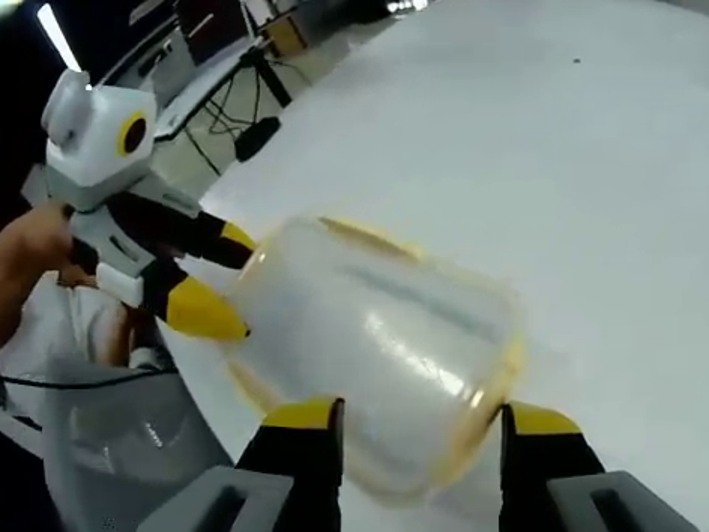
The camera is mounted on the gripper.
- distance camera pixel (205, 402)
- About 27.6 cm.
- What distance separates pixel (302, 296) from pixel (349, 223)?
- About 12.1 cm.
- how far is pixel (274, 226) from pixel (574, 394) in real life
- About 32.7 cm.
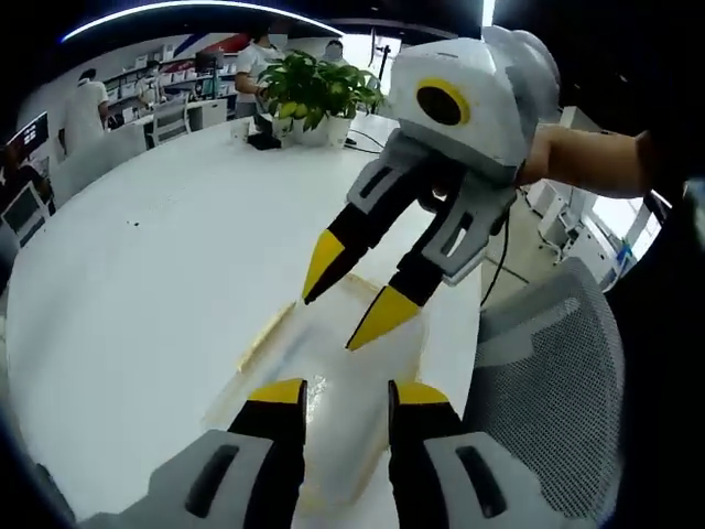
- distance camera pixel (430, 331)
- About 26.8 cm.
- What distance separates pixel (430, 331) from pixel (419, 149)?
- About 21.3 cm.
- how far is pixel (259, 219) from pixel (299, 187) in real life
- About 13.6 cm.
